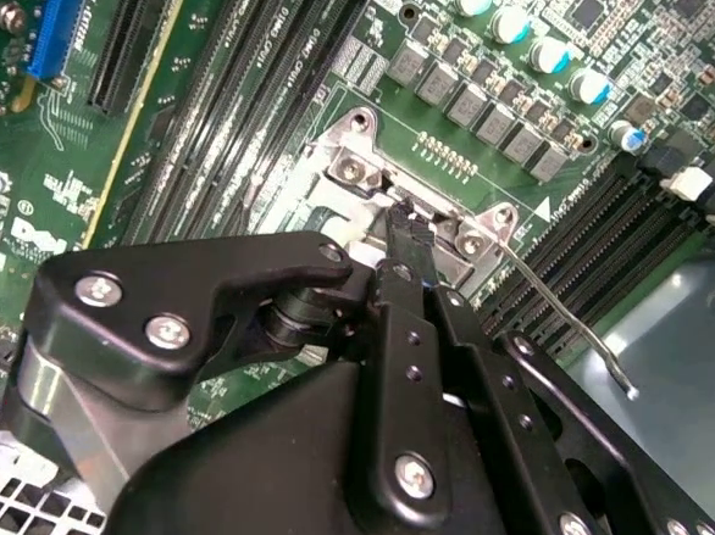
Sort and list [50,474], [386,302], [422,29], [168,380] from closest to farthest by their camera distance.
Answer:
[168,380] → [386,302] → [422,29] → [50,474]

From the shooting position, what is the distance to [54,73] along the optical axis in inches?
5.56

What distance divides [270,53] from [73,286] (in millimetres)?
95

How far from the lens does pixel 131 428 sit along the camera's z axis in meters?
0.065

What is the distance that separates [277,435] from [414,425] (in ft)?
0.066

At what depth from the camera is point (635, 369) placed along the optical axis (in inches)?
6.57

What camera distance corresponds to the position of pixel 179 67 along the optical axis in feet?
0.416

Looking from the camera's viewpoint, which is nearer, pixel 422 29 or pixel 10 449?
pixel 422 29

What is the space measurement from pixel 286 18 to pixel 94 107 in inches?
2.40

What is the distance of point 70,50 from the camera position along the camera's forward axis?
141mm

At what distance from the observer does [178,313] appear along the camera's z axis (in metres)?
0.074

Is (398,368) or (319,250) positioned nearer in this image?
(398,368)

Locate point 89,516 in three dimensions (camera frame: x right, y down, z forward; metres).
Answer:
(-0.143, 0.133, 0.257)

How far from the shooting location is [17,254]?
0.177 meters

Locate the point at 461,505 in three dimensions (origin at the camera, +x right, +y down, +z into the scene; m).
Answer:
(0.015, 0.035, 0.071)

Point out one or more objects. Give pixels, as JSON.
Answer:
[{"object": "thin wire locking lever", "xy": [585, 330]}]

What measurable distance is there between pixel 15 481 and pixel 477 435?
0.269 meters

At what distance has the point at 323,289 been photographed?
110mm
